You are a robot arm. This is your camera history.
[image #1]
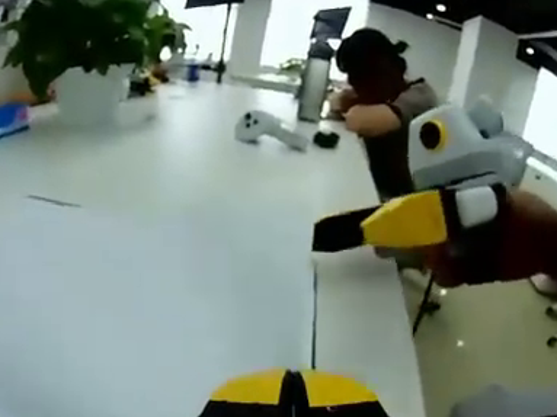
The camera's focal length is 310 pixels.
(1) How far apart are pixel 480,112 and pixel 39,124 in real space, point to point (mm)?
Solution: 814 millimeters or so.
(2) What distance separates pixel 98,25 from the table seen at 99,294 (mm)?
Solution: 464 millimeters or so.
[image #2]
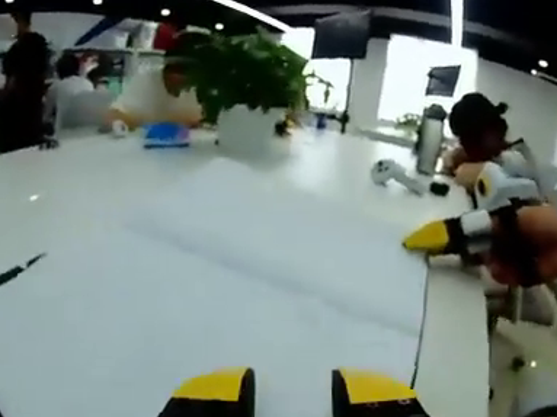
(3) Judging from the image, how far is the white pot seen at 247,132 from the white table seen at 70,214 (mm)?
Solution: It's about 492 millimeters.
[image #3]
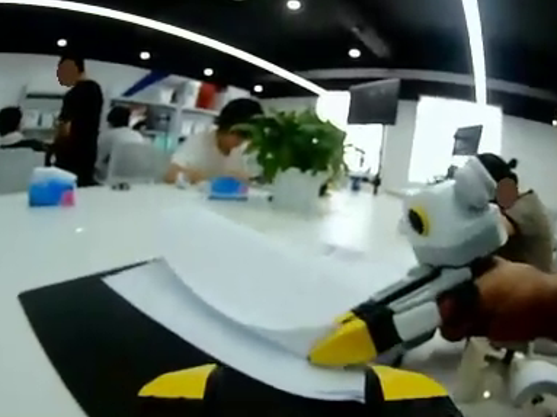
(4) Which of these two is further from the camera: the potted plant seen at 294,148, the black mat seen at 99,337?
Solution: The potted plant.
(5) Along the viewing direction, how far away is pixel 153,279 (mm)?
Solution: The camera is 315 millimeters from pixel 153,279.
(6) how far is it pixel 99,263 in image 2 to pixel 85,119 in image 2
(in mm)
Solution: The distance is about 2153 millimeters.
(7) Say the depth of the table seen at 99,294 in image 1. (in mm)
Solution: Roughly 155 millimeters.
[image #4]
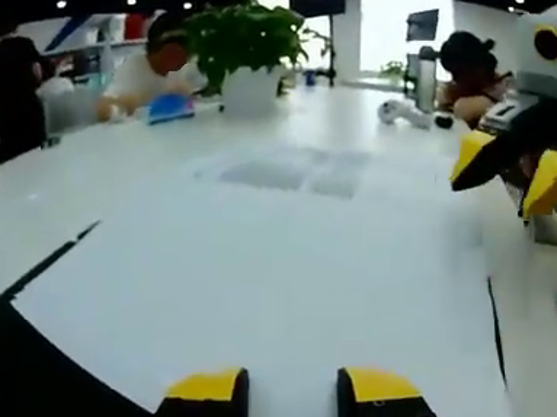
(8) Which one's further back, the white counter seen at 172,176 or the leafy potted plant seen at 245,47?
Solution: The leafy potted plant lies farther out.
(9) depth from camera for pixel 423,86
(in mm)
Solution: It's 881 millimeters away.
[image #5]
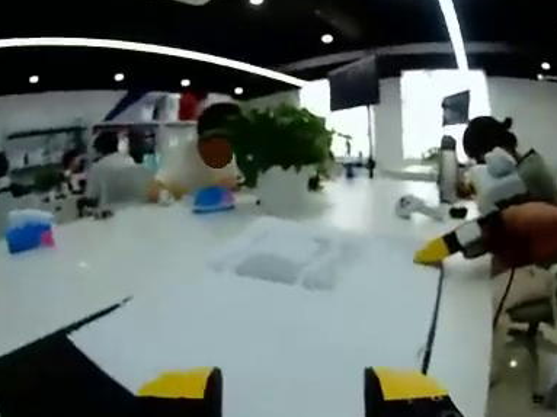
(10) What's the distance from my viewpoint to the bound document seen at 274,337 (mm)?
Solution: 242 millimeters, roughly.
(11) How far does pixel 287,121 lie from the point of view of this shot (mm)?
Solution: It's about 769 millimeters away.
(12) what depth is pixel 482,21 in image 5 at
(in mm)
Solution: I'd estimate 3028 millimeters.
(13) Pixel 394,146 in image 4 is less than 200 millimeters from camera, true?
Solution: no
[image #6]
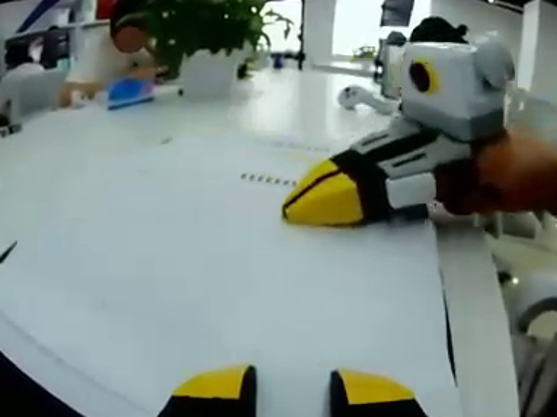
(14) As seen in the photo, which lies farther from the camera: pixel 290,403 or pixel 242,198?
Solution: Pixel 242,198 is the farther one.
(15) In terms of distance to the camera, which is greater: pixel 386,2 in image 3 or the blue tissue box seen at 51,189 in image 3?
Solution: pixel 386,2 in image 3
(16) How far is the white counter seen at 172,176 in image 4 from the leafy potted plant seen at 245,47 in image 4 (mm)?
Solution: Roughly 439 millimeters in a straight line.
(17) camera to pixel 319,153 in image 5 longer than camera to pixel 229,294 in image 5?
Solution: yes
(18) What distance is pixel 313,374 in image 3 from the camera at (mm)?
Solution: Close to 192 millimeters.
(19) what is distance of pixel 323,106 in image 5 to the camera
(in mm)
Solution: Estimated at 5623 millimeters.
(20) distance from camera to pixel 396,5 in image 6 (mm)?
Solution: 2254 millimeters from the camera.
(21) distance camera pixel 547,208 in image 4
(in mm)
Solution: Pixel 547,208 in image 4 sits about 108 millimeters away.
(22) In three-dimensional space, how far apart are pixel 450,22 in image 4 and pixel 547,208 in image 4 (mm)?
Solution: The distance is about 5624 millimeters.
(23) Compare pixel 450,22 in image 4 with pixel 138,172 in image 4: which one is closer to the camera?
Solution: It looks like pixel 138,172 in image 4 is nearer.
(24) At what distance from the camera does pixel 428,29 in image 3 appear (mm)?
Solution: The depth is 3258 millimeters.
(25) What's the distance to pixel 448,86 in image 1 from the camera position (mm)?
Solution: Somewhere near 4488 millimeters.
